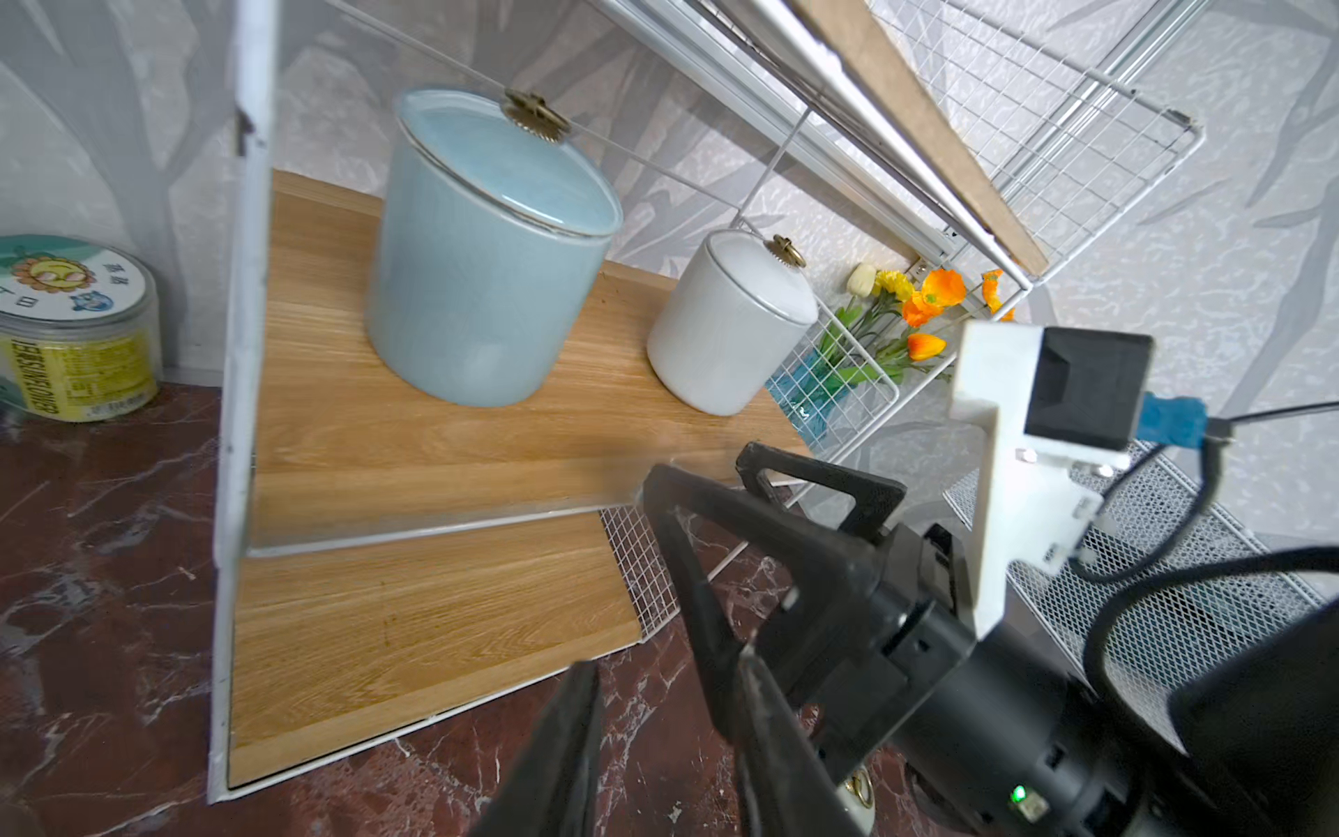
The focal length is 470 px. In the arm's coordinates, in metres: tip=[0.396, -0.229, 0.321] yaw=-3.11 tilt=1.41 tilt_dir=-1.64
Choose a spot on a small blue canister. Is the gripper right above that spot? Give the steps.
Small blue canister: pixel (504, 213)
Spot straight below the gripper: below the image
Error right in the image ≈ -0.073 m
Error up in the image ≈ 0.105 m
Image right, in the arm's axes = (cos(yaw), sin(yaw)) = (cos(-3.11), sin(-3.11)) = (-1.000, -0.032)
Image up, in the arm's axes = (-sin(yaw), cos(yaw)) = (0.032, -1.000)
Move = error right · image right + error up · image up = -0.073 · (-1.000, -0.032) + 0.105 · (0.032, -1.000) = (0.076, -0.103) m
Target = tip + move = (0.396, -0.229) + (0.076, -0.103) = (0.472, -0.332) m
Length of the move = √(0.076² + (-0.103)²) = 0.128 m
Lined up (within 0.02 m)? 0.128 ≥ 0.02, so no
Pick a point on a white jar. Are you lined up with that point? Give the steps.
White jar: pixel (741, 309)
Spot straight below the gripper: below the image
Error right in the image ≈ 0.037 m
Error up in the image ≈ 0.175 m
Image right, in the arm's axes = (cos(yaw), sin(yaw)) = (cos(-3.11), sin(-3.11)) = (-1.000, -0.032)
Image up, in the arm's axes = (-sin(yaw), cos(yaw)) = (0.032, -1.000)
Move = error right · image right + error up · image up = 0.037 · (-1.000, -0.032) + 0.175 · (0.032, -1.000) = (-0.031, -0.176) m
Target = tip + move = (0.396, -0.229) + (-0.031, -0.176) = (0.365, -0.405) m
Length of the move = √((-0.031)² + (-0.176)²) = 0.179 m
Lined up (within 0.02 m)? 0.179 ≥ 0.02, so no
